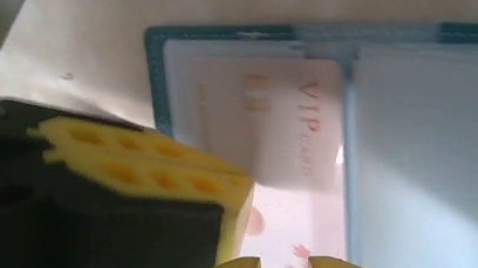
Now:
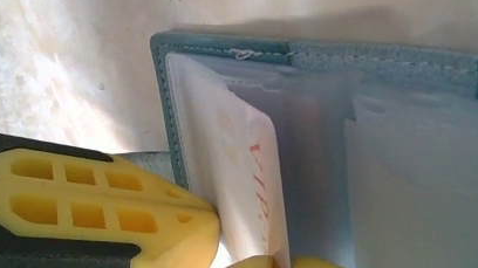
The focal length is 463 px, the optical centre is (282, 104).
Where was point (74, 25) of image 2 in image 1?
[40, 16]
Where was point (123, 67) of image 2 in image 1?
[109, 57]
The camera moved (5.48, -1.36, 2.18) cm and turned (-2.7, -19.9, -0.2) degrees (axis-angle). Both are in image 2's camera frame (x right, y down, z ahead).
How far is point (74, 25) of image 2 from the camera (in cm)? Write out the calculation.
Same point in image 1: (40, 16)
Lens distortion: small
With the camera's turn undone = (40, 16) rotated by (2.7, 19.9, 0.2) degrees = (218, 3)
Shift in x = 218 - 74 = 144 px
Pixels from centre = 218 - 282 = -64 px
Depth = (focal length * move right - pixels from centre * move ahead) / shift = (463 * 5.48 - (-64) * 2.18) / 144 = (2537.24 - (-139.52)) / 144 = 2676.76 / 144 = 18.6 cm
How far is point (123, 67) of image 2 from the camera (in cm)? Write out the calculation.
Same point in image 1: (109, 57)
Lens distortion: small
With the camera's turn undone = (109, 57) rotated by (2.7, 19.9, 0.2) degrees = (277, 38)
Shift in x = 277 - 123 = 154 px
Pixels from centre = 277 - 282 = -5 px
Depth = (focal length * move right - pixels from centre * move ahead) / shift = (463 * 5.48 - (-5) * 2.18) / 154 = (2537.24 - (-10.9)) / 154 = 2548.14 / 154 = 16.5 cm
